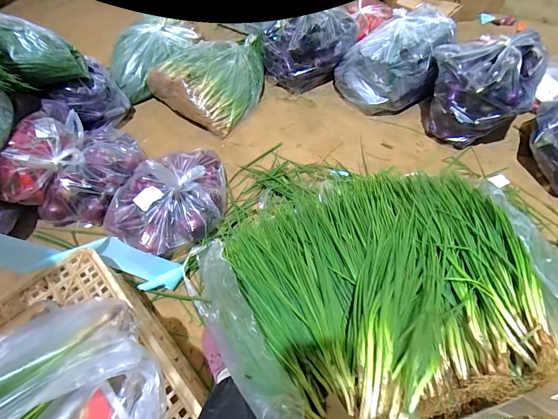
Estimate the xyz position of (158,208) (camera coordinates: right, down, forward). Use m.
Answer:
(-0.328, -0.003, 0.844)

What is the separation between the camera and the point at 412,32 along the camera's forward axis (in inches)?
42.67

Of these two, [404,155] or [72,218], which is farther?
[404,155]

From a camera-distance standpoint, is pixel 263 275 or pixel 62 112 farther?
pixel 62 112

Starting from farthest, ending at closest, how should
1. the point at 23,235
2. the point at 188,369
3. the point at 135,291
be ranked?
the point at 23,235
the point at 135,291
the point at 188,369

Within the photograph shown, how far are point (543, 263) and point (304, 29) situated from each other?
1058 millimetres

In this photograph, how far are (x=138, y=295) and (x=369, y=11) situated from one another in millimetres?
1570

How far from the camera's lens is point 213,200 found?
0.902m

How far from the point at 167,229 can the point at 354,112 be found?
33.66 inches

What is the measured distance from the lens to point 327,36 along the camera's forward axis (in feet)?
3.978

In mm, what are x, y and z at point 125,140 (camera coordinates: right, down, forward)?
(-528, -237, 1065)

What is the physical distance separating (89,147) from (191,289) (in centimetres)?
58.6

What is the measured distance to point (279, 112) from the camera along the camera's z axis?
1.238 meters

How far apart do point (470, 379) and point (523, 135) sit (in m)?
0.978

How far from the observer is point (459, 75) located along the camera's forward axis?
971 mm

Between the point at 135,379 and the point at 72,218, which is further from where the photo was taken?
the point at 72,218

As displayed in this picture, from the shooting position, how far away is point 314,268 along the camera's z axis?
0.629 m

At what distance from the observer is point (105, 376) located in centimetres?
36.3

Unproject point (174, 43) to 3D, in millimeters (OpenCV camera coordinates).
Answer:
(-442, -698, 1304)

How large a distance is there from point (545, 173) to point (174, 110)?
4.298 ft

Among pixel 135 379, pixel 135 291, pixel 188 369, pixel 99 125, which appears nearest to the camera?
pixel 135 379

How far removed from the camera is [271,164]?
108.3 cm

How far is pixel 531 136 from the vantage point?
1007 millimetres
